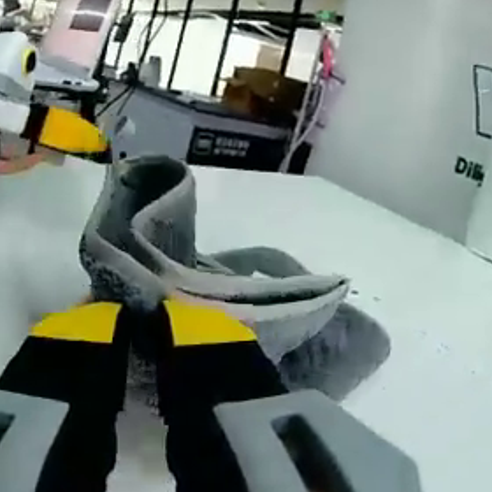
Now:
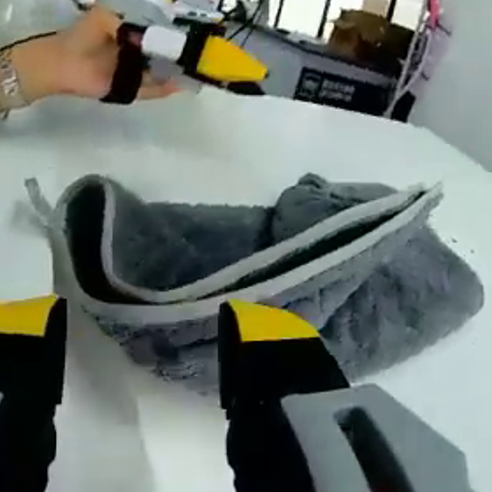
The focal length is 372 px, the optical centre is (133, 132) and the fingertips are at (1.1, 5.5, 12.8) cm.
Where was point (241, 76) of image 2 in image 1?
[90, 147]
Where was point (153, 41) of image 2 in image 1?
out of view
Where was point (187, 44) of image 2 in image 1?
[29, 118]
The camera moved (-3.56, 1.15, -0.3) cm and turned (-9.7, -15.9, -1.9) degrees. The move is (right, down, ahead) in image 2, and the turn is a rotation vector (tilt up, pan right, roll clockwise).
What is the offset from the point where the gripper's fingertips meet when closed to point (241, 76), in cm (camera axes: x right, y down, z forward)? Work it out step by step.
Match in image 1: (90, 147)
Lens distortion: too large to triangulate
Estimated depth ~ 25.5 cm
Right of the camera ~ 7.7 cm
Down from the camera ~ -4.0 cm
From the fingertips = (right, down, depth) - fingertips = (7.7, -4.0, 25.5) - (1.1, 5.5, 12.8) = (6.6, -9.5, 12.7) cm
Would the fingertips close on that exact spot? no
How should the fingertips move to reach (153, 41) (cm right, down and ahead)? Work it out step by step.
Match in image 1: out of view, so can't triangulate
Estimated depth ~ 28.1 cm
Right of the camera ~ 1.5 cm
Down from the camera ~ -7.1 cm
From the fingertips = (right, down, depth) - fingertips = (1.5, -7.1, 28.1) - (1.1, 5.5, 12.8) = (0.4, -12.6, 15.3) cm
Would the fingertips close on that exact spot? no
